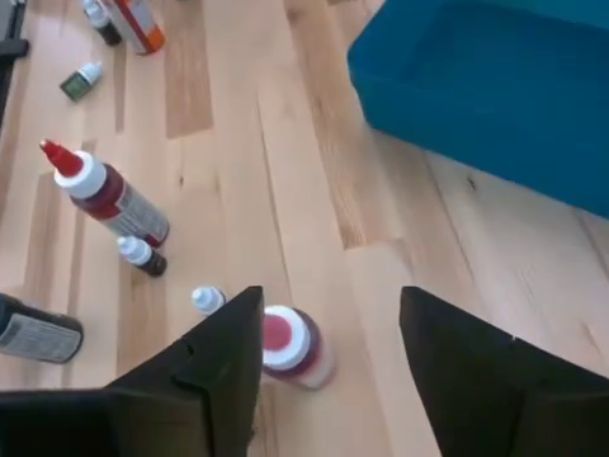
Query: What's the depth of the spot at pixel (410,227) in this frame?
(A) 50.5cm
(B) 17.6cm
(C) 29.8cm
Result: C
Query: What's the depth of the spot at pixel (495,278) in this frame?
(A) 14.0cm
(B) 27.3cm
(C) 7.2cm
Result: B
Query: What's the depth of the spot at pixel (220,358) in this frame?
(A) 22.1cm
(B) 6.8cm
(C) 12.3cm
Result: B
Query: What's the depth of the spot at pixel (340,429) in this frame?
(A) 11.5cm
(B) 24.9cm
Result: B
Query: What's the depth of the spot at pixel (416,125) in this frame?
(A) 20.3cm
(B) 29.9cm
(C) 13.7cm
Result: B
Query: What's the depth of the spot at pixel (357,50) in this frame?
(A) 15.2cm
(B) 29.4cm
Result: B
